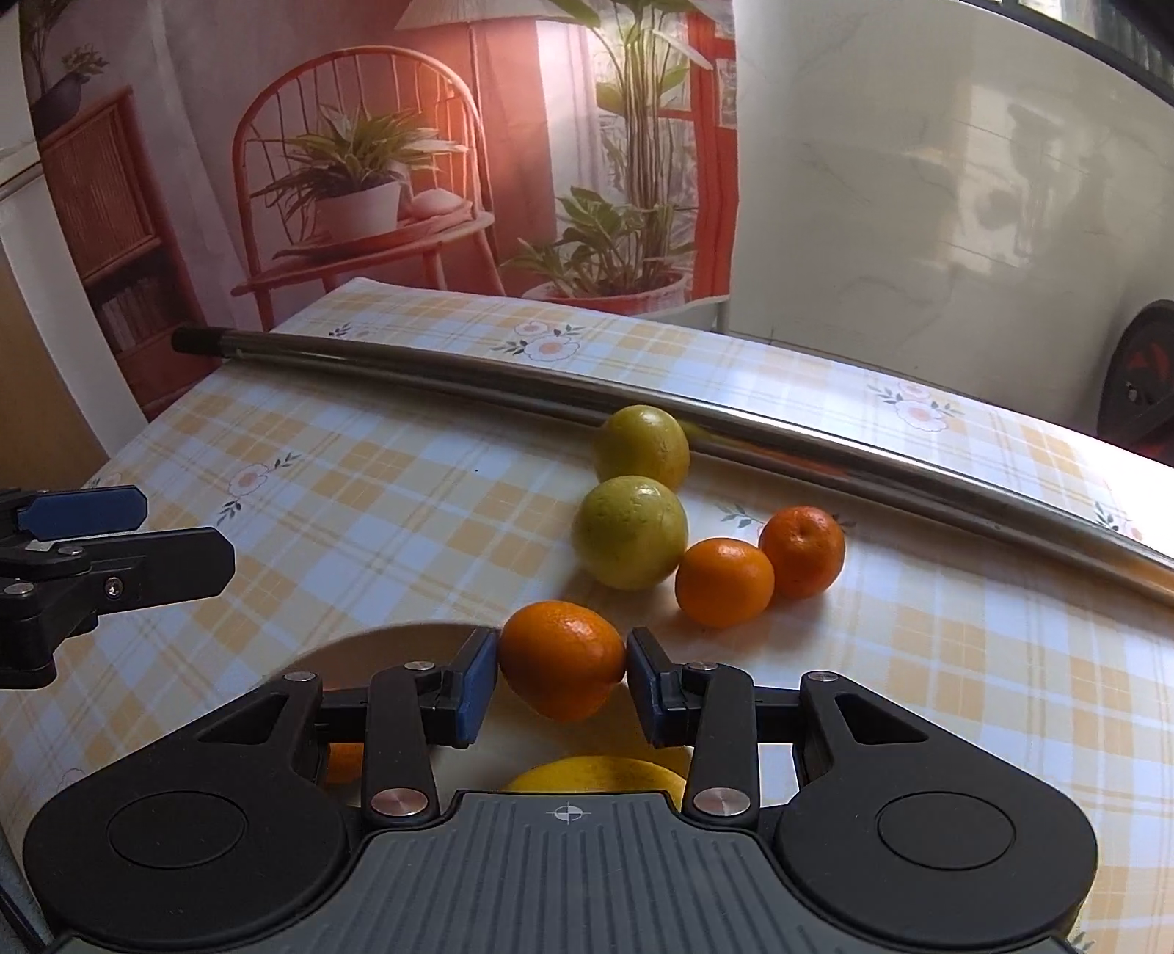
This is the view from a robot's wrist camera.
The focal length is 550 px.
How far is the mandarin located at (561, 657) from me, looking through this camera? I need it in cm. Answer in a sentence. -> The distance from the camera to the mandarin located at (561, 657) is 12.6 cm.
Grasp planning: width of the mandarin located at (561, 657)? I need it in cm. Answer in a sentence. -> The width across the mandarin located at (561, 657) works out to 3.1 cm.
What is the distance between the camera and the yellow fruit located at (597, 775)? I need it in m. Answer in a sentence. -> Looking through the camera, the yellow fruit located at (597, 775) is about 0.134 m away.
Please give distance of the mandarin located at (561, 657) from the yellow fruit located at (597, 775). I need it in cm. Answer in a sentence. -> As the crow flies, the mandarin located at (561, 657) to the yellow fruit located at (597, 775) is 3.7 cm.
